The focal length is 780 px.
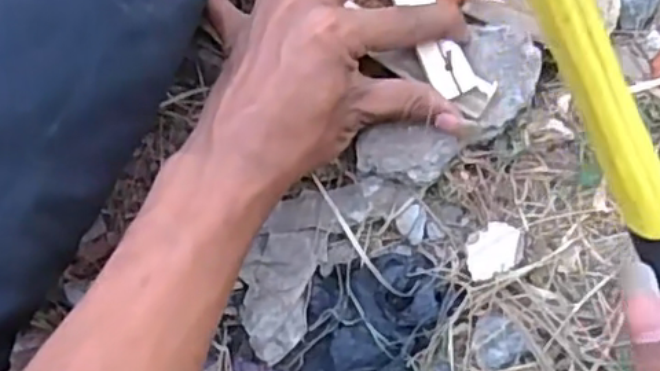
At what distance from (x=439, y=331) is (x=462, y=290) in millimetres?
24

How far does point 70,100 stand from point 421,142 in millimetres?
170

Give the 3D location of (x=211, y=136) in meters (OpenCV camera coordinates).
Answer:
(-0.054, -0.022, 0.357)

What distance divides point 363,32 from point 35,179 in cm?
15.8

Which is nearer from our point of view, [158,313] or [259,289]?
[158,313]

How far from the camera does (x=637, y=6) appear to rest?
0.393 meters

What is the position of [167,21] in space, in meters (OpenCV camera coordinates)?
(-0.076, -0.077, 0.364)

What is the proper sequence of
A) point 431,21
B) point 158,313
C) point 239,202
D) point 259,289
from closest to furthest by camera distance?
point 158,313 < point 239,202 < point 431,21 < point 259,289

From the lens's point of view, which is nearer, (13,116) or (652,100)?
(13,116)

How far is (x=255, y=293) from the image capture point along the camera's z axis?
0.424m

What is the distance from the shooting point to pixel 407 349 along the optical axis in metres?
0.399

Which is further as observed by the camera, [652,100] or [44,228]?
[652,100]

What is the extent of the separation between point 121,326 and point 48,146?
0.091 metres

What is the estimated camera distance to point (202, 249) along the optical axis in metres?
0.321

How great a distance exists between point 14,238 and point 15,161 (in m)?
0.033

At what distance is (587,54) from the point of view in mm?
203

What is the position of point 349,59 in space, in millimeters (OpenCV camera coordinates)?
(9, -58, 357)

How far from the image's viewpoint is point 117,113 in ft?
1.174

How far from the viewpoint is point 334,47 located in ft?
1.146

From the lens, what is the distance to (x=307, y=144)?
35.8 cm

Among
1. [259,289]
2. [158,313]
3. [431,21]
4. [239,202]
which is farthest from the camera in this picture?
[259,289]

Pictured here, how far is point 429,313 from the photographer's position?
39.3cm
